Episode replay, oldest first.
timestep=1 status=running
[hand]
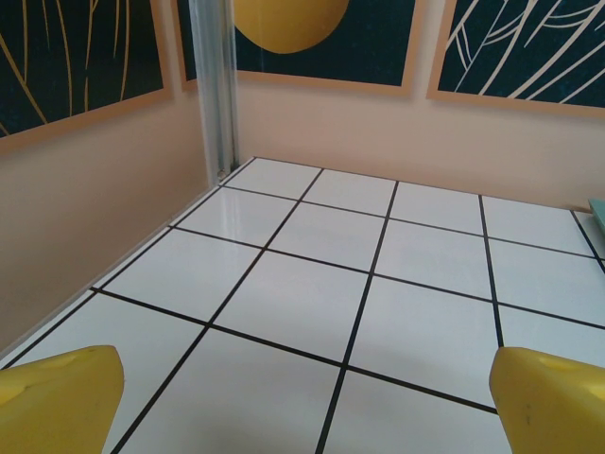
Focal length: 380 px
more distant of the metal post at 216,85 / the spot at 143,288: metal post at 216,85
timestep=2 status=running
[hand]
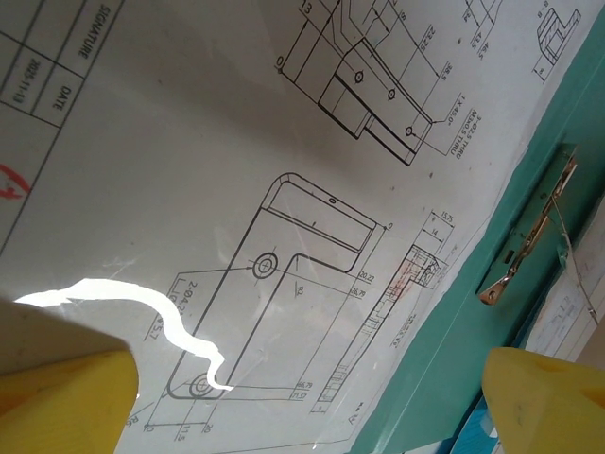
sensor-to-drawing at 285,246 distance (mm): 107
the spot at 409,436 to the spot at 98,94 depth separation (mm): 164
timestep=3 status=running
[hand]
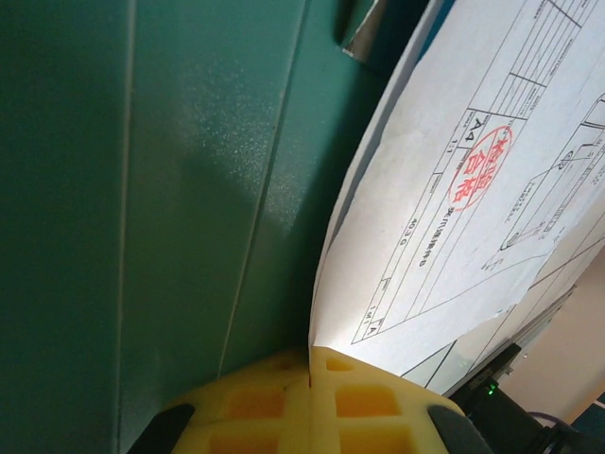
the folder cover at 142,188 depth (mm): 47
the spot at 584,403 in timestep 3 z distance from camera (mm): 591
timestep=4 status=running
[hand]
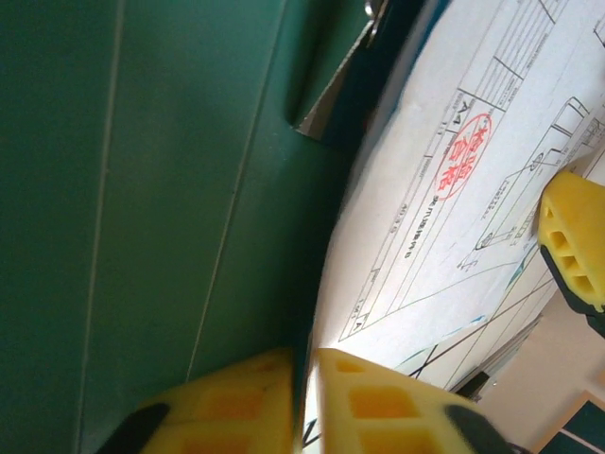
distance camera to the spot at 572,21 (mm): 101
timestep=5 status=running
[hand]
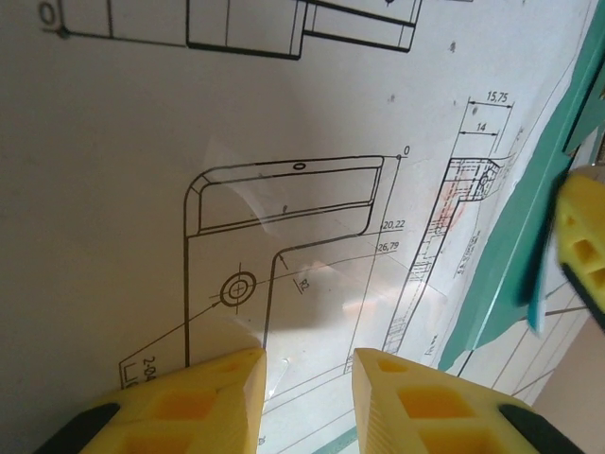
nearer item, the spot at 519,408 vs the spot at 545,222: spot at 519,408
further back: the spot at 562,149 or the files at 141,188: spot at 562,149
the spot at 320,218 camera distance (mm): 79
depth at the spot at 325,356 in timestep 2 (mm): 141
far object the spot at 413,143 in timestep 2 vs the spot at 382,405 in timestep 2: spot at 382,405 in timestep 2
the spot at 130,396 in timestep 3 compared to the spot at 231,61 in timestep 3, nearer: spot at 231,61 in timestep 3
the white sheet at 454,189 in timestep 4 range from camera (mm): 109
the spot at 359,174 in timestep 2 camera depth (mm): 115
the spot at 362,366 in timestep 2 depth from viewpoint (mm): 162
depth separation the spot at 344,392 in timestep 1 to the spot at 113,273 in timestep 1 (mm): 86
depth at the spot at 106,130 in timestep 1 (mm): 348
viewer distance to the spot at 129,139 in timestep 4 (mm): 46
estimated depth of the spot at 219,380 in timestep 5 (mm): 73
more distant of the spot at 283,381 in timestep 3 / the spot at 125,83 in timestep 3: spot at 283,381 in timestep 3
